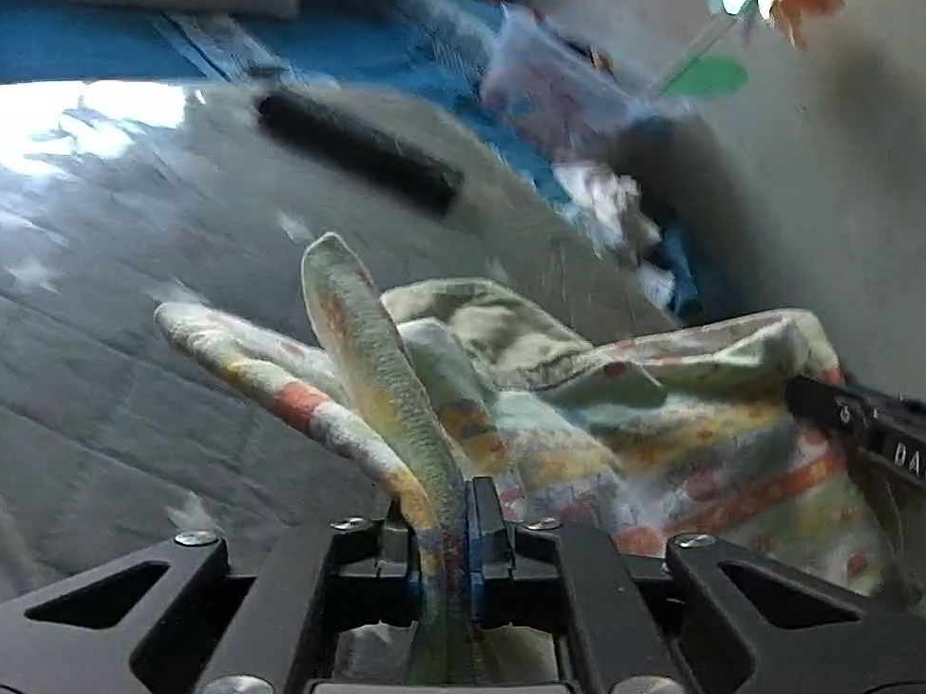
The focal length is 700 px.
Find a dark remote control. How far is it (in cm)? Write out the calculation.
Location: (358, 146)
Edge pixels: (261, 98), (456, 194)
Span in pixels = sqrt((456 - 261)^2 + (194 - 98)^2) = 217 px
Real span: about 15.8 cm
Distance = focal length * real span / span in pixels = 700 * 15.8 / 217 = 51.0 cm
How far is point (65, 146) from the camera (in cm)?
35.6
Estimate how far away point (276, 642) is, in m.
0.07
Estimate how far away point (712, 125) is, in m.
1.48
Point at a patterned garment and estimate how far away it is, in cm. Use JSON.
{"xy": [369, 394], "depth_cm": 15.4}
